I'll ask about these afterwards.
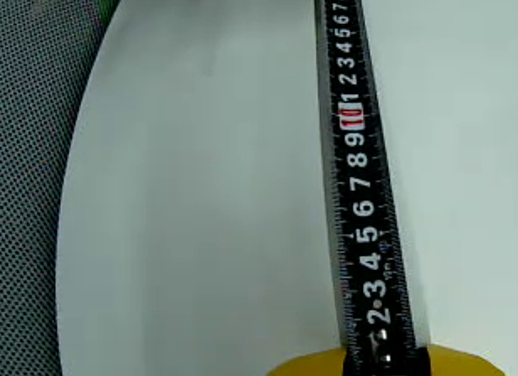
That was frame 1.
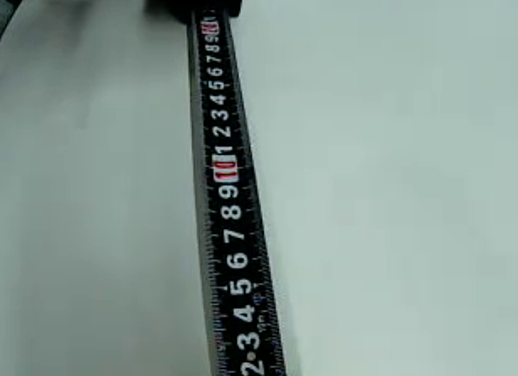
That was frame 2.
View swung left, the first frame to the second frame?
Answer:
no
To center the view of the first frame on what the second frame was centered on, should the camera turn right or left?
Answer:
right
